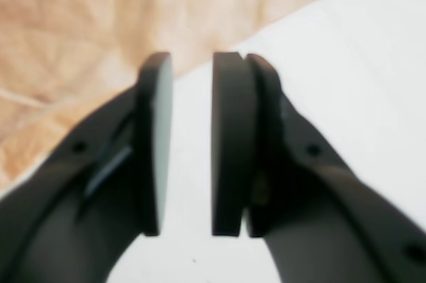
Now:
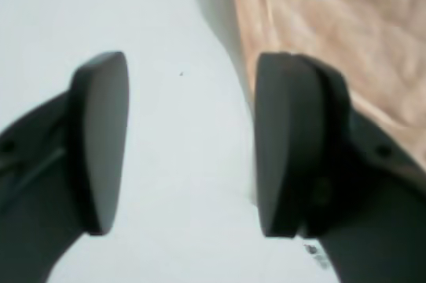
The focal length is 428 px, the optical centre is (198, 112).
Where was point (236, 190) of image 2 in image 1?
out of view
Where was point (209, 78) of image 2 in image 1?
out of view
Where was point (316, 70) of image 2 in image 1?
on the gripper
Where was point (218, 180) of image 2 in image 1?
out of view
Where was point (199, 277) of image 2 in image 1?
out of view
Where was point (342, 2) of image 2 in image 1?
out of view
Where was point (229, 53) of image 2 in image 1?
out of view
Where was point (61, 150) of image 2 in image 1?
on the gripper
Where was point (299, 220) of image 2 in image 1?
on the gripper
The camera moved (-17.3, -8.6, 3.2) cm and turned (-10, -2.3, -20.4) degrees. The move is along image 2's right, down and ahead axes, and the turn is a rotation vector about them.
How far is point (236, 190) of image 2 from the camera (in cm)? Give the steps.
In image 1: out of view, so can't triangulate
Depth ≈ 22.7 cm
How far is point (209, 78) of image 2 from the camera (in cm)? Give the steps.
In image 1: out of view, so can't triangulate
Depth ≈ 24.5 cm
